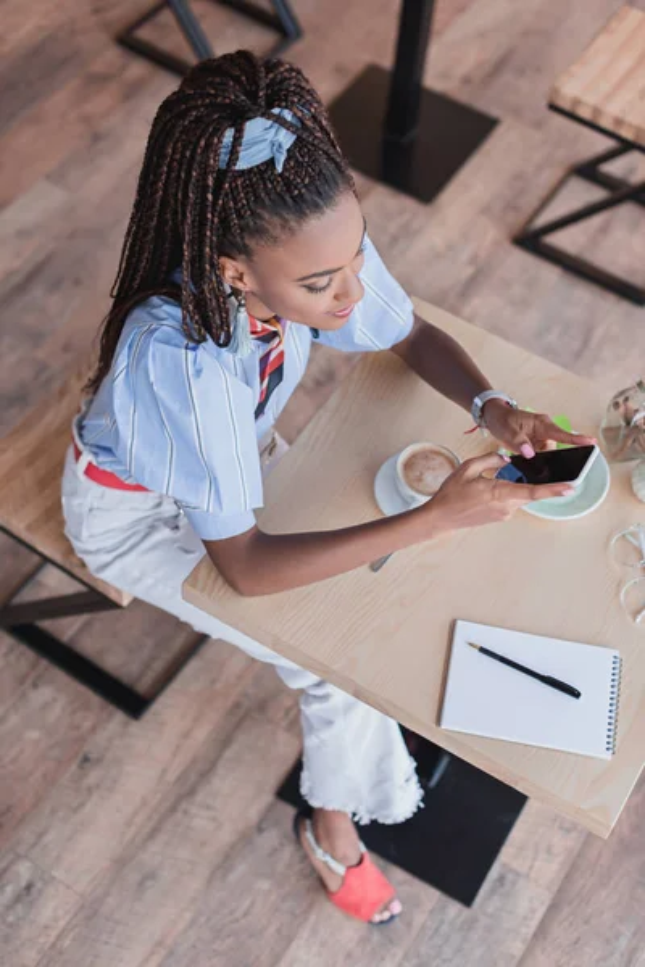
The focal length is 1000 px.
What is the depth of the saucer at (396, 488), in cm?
130.8
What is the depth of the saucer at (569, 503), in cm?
130.3
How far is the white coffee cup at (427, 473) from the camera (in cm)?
130.8
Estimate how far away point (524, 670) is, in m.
1.17
